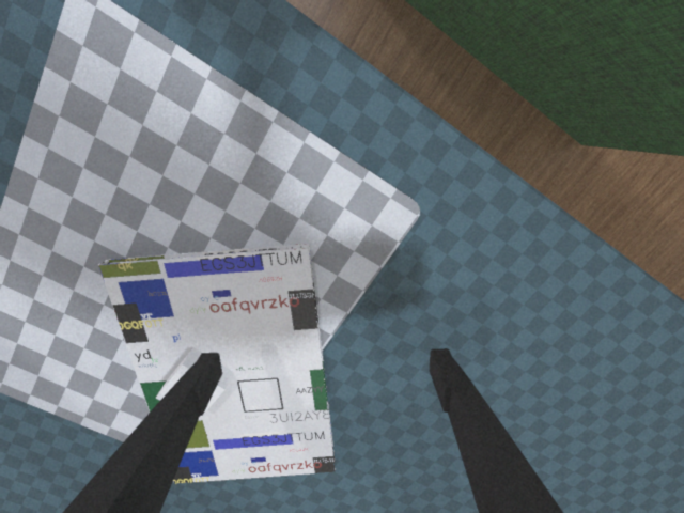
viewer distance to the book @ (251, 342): 23.6 centimeters.
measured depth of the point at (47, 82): 18.8 centimeters.
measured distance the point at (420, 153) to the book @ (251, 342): 15.9 centimeters.
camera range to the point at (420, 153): 20.7 centimeters.
